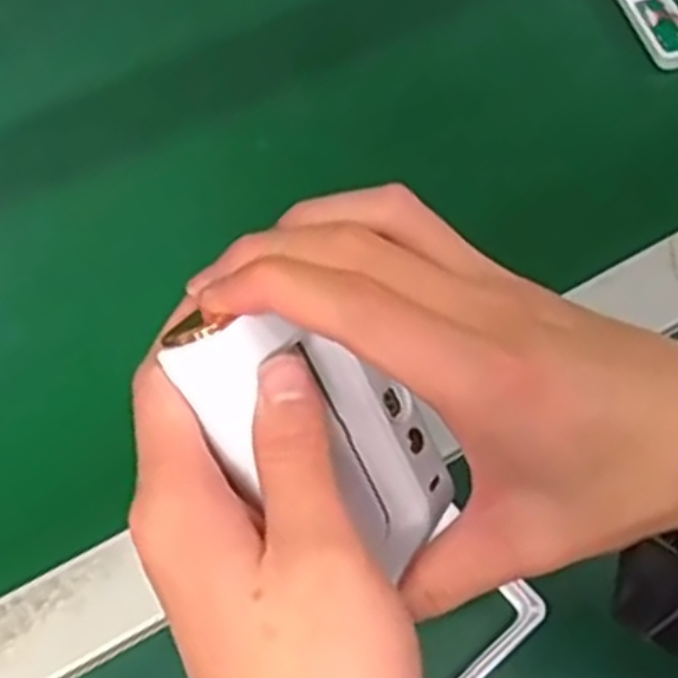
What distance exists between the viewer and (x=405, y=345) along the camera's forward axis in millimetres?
251

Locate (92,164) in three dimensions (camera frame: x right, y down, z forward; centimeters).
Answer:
(-14.9, -10.6, 60.2)

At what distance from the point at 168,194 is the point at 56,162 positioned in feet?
0.23

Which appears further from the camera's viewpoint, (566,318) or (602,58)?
(602,58)

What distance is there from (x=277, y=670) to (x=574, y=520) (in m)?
0.09

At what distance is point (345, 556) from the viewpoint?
0.767 ft

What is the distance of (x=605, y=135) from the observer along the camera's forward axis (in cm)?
55.0

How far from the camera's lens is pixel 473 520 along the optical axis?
0.912ft

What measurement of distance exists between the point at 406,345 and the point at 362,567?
2.15 inches

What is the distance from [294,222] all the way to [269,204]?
1.126ft

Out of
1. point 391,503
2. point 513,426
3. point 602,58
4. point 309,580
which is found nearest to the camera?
point 309,580

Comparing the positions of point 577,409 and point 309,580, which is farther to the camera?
point 577,409

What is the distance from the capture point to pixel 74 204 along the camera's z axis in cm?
58.7

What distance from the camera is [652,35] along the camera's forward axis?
536 millimetres

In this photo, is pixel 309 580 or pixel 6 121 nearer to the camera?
pixel 309 580

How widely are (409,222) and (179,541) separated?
10.5 cm

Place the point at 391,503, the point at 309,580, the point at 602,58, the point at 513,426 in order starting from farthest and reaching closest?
the point at 602,58 > the point at 391,503 > the point at 513,426 > the point at 309,580

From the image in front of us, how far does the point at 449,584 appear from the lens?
0.28m

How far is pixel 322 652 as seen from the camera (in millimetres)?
227

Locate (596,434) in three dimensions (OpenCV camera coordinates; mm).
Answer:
(67, 25, 262)

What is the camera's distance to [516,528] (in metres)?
0.27

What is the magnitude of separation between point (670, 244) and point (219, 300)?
0.30 metres

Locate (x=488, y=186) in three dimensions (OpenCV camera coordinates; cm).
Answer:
(9.0, -9.1, 59.0)
